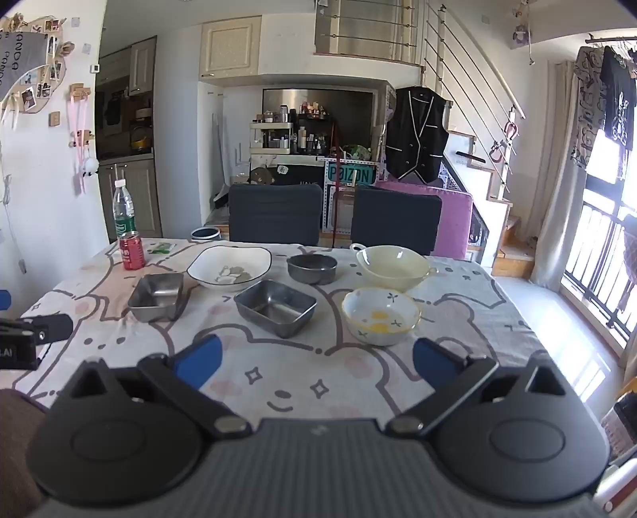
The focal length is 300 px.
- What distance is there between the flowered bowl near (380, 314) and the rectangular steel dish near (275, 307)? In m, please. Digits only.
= 0.22
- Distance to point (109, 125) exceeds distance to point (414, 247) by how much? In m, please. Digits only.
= 1.14
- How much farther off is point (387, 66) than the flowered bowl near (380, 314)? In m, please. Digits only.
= 1.15
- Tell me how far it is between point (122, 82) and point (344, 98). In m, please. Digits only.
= 2.22
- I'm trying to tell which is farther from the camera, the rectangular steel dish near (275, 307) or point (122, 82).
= point (122, 82)
